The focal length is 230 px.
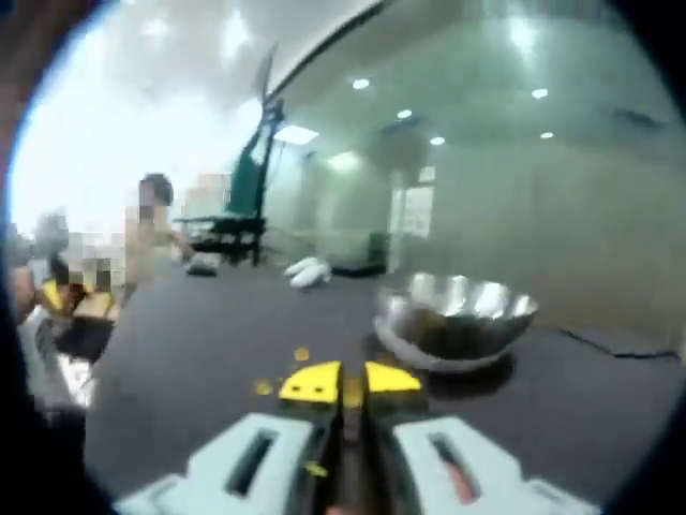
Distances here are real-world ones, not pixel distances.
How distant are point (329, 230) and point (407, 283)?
2.495 ft

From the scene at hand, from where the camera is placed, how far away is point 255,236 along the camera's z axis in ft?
2.927

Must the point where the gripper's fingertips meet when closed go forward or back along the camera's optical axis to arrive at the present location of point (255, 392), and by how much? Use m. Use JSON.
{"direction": "forward", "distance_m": 0.036}

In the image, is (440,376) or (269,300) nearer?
(440,376)

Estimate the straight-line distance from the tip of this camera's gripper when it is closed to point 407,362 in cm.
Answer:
11.3

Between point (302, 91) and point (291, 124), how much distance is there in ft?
0.917

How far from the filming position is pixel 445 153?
22.51 inches

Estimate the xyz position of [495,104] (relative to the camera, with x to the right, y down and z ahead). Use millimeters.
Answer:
(398, -436, 419)

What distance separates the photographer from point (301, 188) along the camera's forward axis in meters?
1.234

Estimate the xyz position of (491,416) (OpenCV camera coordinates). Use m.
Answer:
(0.123, 0.139, 0.136)

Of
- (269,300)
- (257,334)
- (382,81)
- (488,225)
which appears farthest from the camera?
(382,81)

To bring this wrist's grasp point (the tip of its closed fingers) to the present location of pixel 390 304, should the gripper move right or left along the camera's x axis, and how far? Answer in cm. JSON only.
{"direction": "right", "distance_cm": 2.2}

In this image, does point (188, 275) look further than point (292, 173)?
No

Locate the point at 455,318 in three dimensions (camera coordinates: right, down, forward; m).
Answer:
(0.078, 0.044, 0.157)

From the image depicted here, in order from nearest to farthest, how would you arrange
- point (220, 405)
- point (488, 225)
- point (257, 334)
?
point (220, 405)
point (257, 334)
point (488, 225)

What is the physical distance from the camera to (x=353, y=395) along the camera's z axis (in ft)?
0.589

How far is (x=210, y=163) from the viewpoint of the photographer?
2290 millimetres

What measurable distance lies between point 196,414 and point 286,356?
130 mm

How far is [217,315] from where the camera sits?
0.307m

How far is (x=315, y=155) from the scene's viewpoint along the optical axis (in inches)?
43.85

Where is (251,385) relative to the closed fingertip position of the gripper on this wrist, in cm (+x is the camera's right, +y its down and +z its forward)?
(-10.6, 6.1, 4.4)

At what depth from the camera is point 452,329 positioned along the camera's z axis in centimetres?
16.0

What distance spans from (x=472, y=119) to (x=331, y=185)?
2.247ft

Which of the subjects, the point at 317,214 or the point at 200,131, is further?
the point at 200,131

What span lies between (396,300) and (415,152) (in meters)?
0.622

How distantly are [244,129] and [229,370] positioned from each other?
9.667 ft

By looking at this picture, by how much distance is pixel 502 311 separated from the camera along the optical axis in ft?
0.780
